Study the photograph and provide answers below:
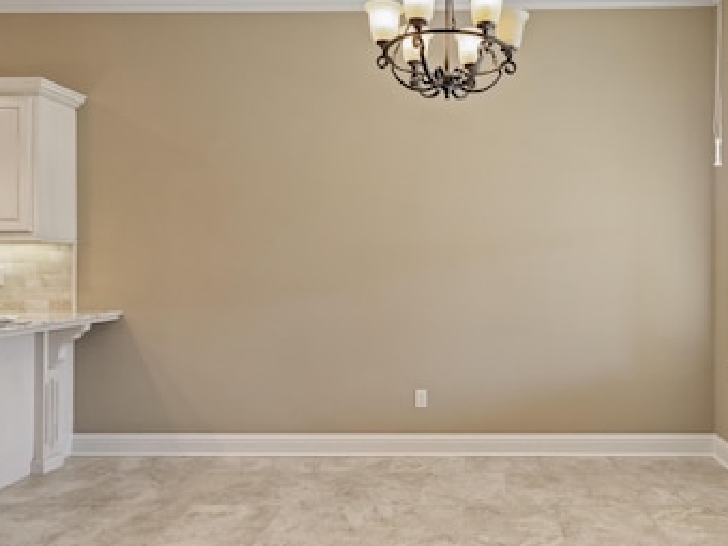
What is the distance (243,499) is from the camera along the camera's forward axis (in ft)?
11.8

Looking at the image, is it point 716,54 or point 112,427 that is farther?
point 112,427

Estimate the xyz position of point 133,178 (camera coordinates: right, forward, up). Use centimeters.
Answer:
(-143, 451, 60)

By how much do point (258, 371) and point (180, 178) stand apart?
1.32 metres

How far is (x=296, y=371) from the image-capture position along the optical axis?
172 inches

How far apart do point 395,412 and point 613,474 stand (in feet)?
4.58

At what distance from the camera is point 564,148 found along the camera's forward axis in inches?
160

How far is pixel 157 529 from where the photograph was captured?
129 inches

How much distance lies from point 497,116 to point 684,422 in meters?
2.28

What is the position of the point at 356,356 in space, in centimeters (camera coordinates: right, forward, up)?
(-3, 431, -53)

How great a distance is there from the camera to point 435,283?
13.8ft

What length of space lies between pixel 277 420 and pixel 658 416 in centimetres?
243

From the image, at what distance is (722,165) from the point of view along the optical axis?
3747 mm

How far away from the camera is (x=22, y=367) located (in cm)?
419

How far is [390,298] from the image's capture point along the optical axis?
427 cm

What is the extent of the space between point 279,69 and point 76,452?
2763mm

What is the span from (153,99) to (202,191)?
67cm

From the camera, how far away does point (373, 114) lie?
13.9ft

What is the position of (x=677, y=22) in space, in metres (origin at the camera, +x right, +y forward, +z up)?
(1.98, 3.91, 1.59)
